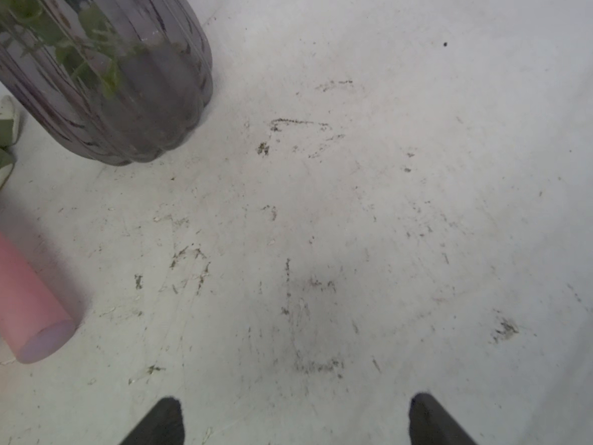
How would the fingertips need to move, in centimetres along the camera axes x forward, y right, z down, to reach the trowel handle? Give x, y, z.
(6.1, -12.0, -1.0)
